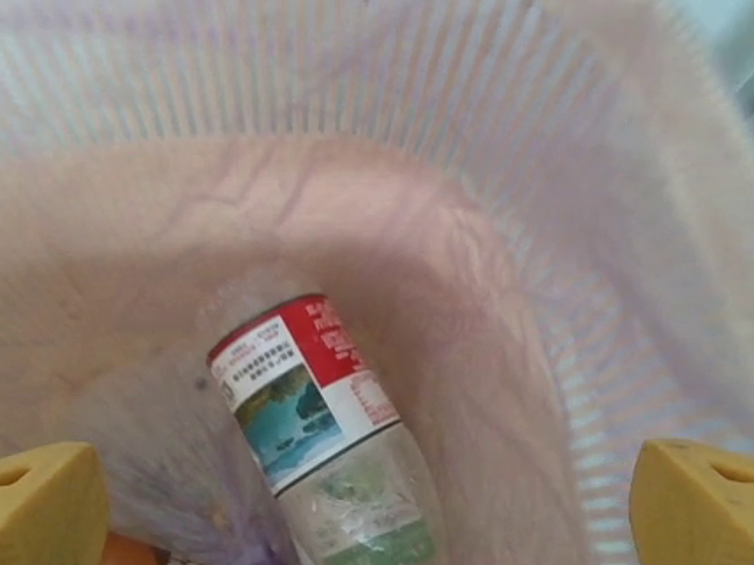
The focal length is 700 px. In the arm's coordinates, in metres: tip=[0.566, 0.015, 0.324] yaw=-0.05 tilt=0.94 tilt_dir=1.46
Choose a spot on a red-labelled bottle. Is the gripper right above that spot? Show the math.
Red-labelled bottle: pixel (312, 410)
Going straight down, the gripper lands at: (327, 547)
Gap right in the image ≈ -0.007 m
Gap up in the image ≈ 0.049 m
Image right, in the arm's axes = (cos(yaw), sin(yaw)) = (cos(-0.05), sin(-0.05)) = (0.999, -0.050)
Image up, in the arm's axes = (-sin(yaw), cos(yaw)) = (0.050, 0.999)
Move = gap right × image right + gap up × image up = -0.007 × (0.999, -0.050) + 0.049 × (0.050, 0.999) = (-0.005, 0.049) m
Target = tip + move = (0.566, 0.015) + (-0.005, 0.049) = (0.561, 0.064) m
Length of the move = √((-0.005)² + 0.049²) = 0.049 m
Lined up (within 0.02 m)? 0.049 ≥ 0.02, so no
